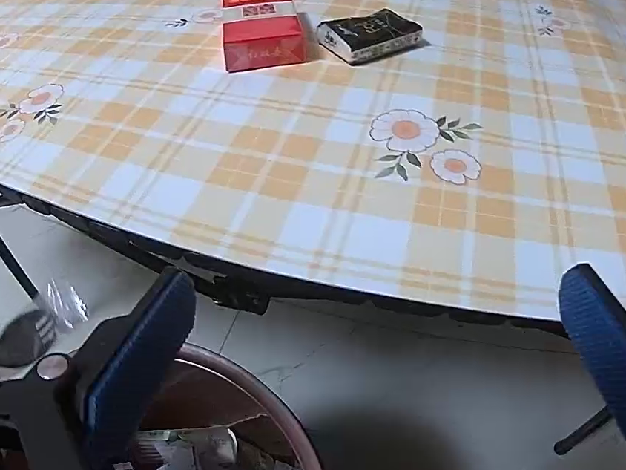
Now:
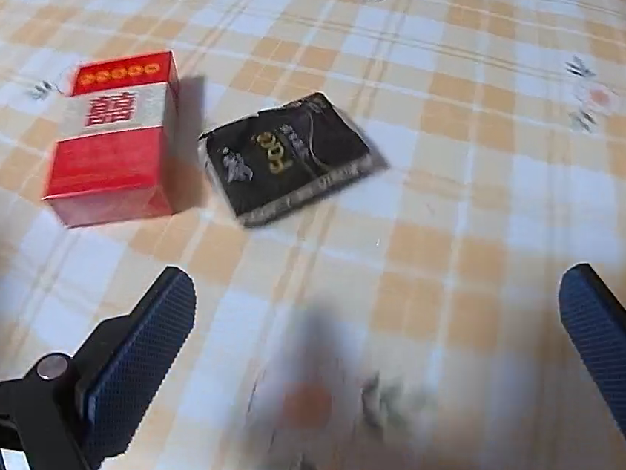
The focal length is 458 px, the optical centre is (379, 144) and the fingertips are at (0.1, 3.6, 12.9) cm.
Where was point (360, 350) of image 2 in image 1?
[431, 108]
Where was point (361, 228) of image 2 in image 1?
[421, 65]
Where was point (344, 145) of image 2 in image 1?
[407, 26]
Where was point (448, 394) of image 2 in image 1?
[487, 123]
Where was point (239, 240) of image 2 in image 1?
[349, 70]
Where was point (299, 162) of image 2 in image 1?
[383, 29]
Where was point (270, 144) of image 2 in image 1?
[364, 23]
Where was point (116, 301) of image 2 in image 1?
[274, 98]
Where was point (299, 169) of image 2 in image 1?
[384, 32]
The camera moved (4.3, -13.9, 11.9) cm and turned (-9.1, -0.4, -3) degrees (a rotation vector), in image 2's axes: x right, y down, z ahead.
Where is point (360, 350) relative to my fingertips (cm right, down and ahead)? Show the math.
In image 1: (431, 108)
Lens distortion: large, but it mostly cancels out here
With the camera's turn undone = (431, 108) rotated by (9.1, 0.4, 3) degrees = (439, 36)
Shift in y = 36 − 350 = -314 px
Pixels from centre = 36 − 144 = -108 px
Depth = (focal length × move down − pixels from centre × move ahead) ÷ shift = (458 × (-13.9) − (-108) × 11.9) ÷ (-314) = (-6366.2 − (-1285.2)) ÷ (-314) = -5081 ÷ (-314) = 16.2 cm
Right of the camera ≈ -0.7 cm
Down from the camera ≈ 7.9 cm
From the fingertips = (right, down, depth) − fingertips = (-0.7, 7.9, 16.2) − (0.1, 3.6, 12.9) = (-0.8, 4.3, 3.3) cm
Between the fingers? no
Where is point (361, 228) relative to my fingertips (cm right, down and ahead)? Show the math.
In image 1: (421, 65)
Lens distortion: small
With the camera's turn undone = (421, 65) rotated by (9.1, 0.4, 3) degrees = (432, -10)
Shift in y = -10 − 228 = -238 px
Pixels from centre = -10 − 144 = -154 px
Depth = (focal length × move down − pixels from centre × move ahead) ÷ shift = (458 × (-13.9) − (-154) × 11.9) ÷ (-238) = (-6366.2 − (-1832.6)) ÷ (-238) = -4533.6 ÷ (-238) = 19.0 cm
Right of the camera = (x − centre x) × depth ÷ focal length = (361 − 379) × 19.0 ÷ 458 = -0.7 cm
Down from the camera = (y − centre y) × depth ÷ focal length = (228 − 144) × 19.0 ÷ 458 = 3.5 cm
From the fingertips = (right, down, depth) − fingertips = (-0.7, 3.5, 19.0) − (0.1, 3.6, 12.9) = (-0.8, -0.1, 6.1) cm
Between the fingers? no
